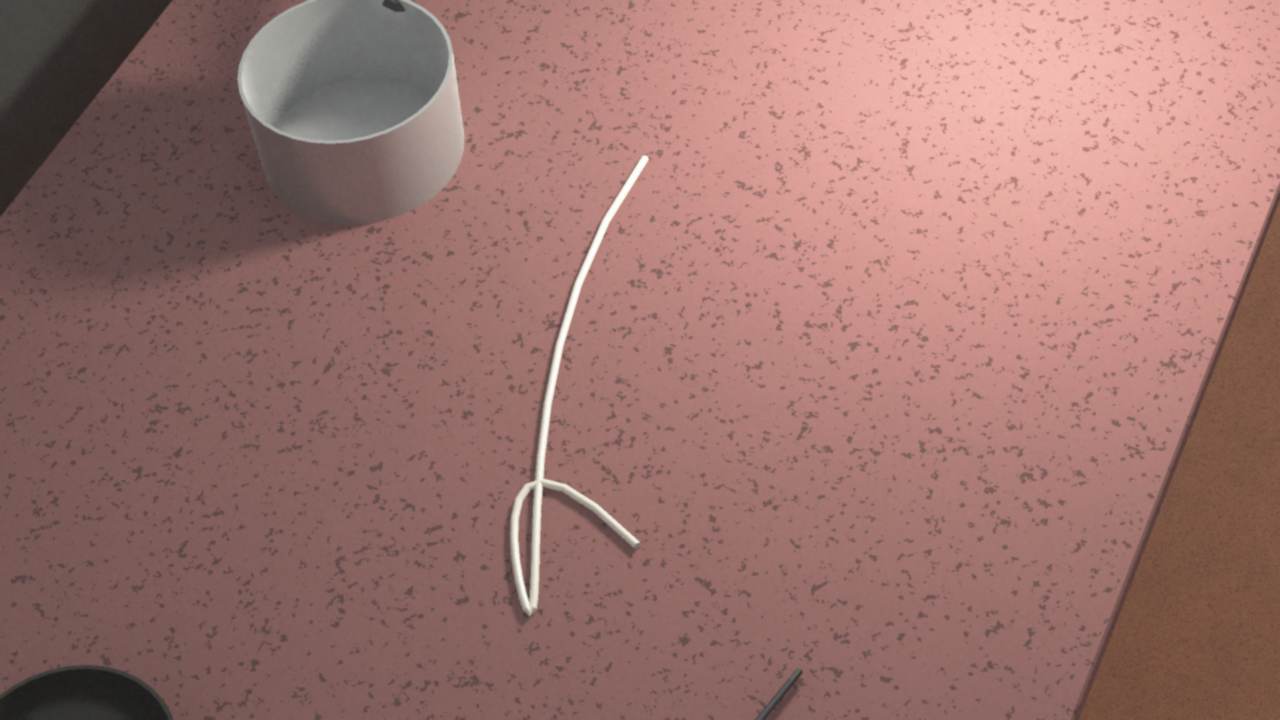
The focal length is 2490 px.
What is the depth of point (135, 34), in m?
2.335
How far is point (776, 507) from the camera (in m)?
1.775
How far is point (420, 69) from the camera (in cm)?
204.8
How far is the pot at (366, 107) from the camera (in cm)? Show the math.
Real size ~ 16.4 cm
Opposite edges: (249, 123), (458, 95)
Apparent size = sqrt((458 - 249)**2 + (123 - 95)**2) = 211 px
Distance = focal length * real size / apparent size = 2490 * 16.4 / 211 = 193.5 cm
